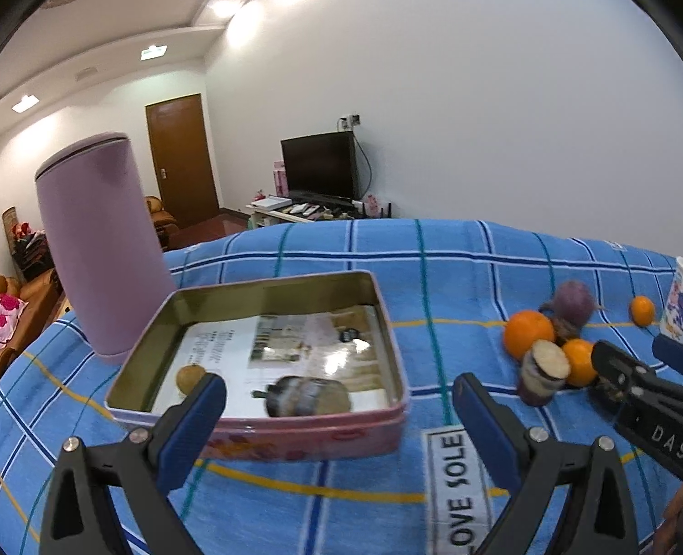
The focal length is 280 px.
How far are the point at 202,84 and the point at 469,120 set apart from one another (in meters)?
4.10

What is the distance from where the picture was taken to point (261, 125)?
7.939 ft

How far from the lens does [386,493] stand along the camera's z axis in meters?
0.12

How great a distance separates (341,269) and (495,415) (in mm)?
236

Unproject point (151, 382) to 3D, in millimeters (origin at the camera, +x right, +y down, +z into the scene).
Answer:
(-165, 88, 187)

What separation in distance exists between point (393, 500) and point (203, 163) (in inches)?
178.54

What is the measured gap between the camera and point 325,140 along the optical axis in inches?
65.73

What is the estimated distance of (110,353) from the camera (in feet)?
0.71

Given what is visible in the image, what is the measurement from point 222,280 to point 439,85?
55.44 inches

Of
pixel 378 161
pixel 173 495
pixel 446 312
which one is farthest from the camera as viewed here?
pixel 378 161

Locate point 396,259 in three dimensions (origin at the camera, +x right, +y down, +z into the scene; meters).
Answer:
(0.059, -0.020, 0.293)

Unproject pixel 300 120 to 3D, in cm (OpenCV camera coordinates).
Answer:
(-32.3, -126.6, 198.0)

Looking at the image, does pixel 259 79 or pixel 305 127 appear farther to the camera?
pixel 259 79

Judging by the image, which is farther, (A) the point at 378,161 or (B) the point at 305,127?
(B) the point at 305,127

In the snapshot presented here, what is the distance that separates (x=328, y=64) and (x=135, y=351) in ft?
6.76

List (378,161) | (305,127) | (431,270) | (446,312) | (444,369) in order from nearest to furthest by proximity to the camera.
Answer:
1. (444,369)
2. (446,312)
3. (431,270)
4. (378,161)
5. (305,127)

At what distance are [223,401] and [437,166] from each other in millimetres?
1493

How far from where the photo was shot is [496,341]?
0.714 feet

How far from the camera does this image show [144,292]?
9.29 inches

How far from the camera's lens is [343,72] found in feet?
4.86

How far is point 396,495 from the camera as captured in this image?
0.12 metres

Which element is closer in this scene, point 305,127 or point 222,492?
point 222,492

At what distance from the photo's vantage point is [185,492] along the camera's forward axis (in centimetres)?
11.5
